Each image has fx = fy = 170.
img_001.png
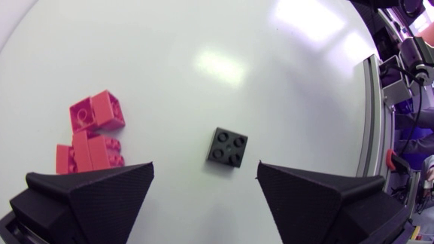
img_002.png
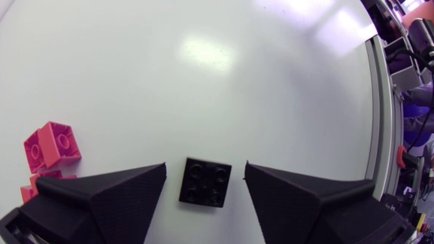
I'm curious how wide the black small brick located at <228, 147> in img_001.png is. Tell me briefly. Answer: 3.1 cm, roughly.
